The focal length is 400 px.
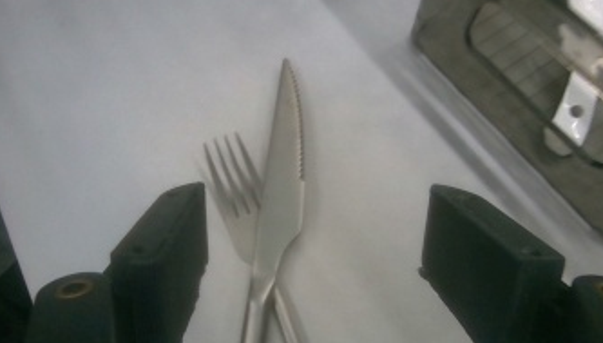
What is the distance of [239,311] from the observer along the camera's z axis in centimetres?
17.9

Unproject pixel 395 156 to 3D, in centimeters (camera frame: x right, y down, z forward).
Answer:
(4.8, -0.7, 20.5)

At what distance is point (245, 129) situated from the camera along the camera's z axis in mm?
214

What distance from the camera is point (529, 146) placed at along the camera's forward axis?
19.2cm

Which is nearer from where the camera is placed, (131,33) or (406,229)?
(406,229)

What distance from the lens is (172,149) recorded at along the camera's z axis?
0.692 ft

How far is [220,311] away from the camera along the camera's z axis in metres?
0.179

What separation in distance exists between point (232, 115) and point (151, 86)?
54 mm

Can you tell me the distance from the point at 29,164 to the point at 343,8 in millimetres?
202

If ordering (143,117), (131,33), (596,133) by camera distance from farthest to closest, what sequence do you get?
(131,33) → (143,117) → (596,133)

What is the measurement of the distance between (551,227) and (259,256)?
13.7cm

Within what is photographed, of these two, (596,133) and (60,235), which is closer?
(596,133)

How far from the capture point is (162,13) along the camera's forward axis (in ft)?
0.806

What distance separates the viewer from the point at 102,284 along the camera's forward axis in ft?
0.210

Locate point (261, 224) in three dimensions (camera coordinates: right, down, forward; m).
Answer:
(-0.019, 0.025, 0.185)

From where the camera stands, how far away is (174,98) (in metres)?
0.223

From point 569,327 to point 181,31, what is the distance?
238 millimetres
